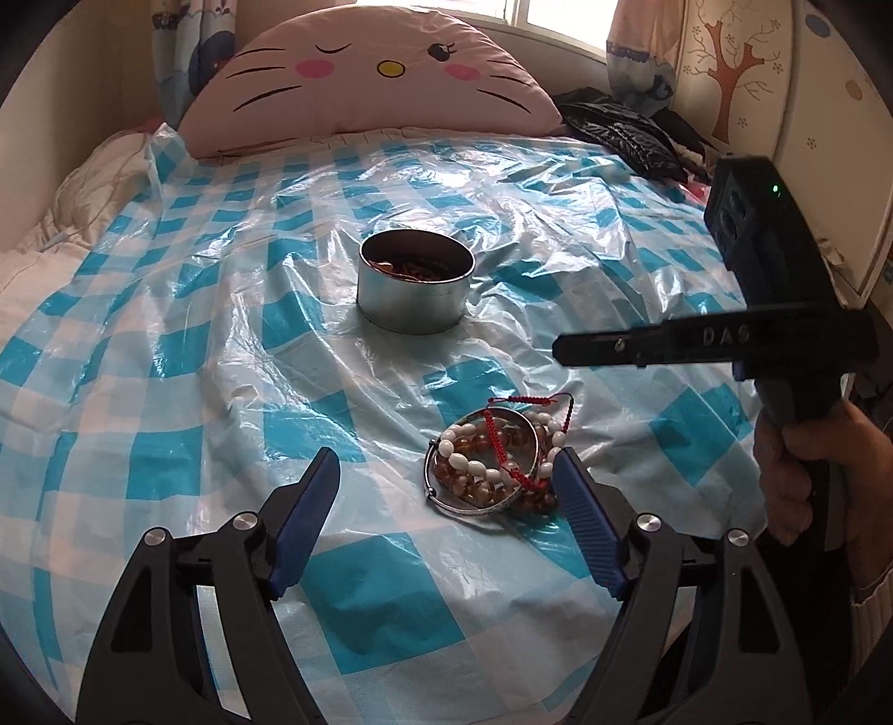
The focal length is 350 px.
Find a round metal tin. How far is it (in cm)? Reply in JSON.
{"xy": [416, 290], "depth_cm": 24.7}
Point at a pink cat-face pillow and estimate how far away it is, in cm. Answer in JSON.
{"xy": [369, 78], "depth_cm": 63.2}
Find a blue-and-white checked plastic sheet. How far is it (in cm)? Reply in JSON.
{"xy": [185, 346], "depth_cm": 22.9}
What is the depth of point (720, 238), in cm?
15.3
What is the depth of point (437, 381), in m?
0.232
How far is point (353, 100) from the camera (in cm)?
66.2
